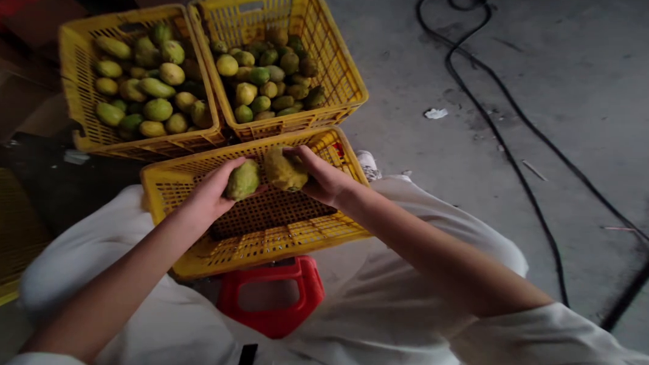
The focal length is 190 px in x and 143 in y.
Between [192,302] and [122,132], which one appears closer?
[192,302]

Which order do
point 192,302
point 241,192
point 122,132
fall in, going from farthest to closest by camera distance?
point 122,132, point 192,302, point 241,192

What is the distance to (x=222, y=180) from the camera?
21.7 cm

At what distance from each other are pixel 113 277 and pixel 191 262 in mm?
321

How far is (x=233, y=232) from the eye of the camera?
24.21 inches

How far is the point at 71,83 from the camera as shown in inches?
11.23

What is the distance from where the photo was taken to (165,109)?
1.234 ft

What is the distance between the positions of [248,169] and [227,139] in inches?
12.72

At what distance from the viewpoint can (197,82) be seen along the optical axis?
437 millimetres

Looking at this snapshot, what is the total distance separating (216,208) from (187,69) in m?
0.55

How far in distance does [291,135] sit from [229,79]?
0.41 metres

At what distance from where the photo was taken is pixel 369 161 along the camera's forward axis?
70.2 centimetres

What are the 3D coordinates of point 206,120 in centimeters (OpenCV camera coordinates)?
(-29.3, -20.8, 40.6)

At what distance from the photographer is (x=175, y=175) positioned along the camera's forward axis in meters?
0.44

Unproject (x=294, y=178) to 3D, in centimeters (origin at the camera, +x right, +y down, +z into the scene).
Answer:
(-3.9, -0.7, 25.0)

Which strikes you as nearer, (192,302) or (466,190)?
(192,302)

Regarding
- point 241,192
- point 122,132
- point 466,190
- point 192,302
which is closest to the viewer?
point 241,192

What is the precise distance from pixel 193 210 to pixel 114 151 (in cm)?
43.3

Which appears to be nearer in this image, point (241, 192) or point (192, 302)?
point (241, 192)

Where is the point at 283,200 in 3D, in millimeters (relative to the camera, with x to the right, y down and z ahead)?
(-145, 82, 658)

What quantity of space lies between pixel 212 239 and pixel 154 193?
1.034ft

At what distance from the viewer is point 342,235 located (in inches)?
18.65

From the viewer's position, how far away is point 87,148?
0.30 metres
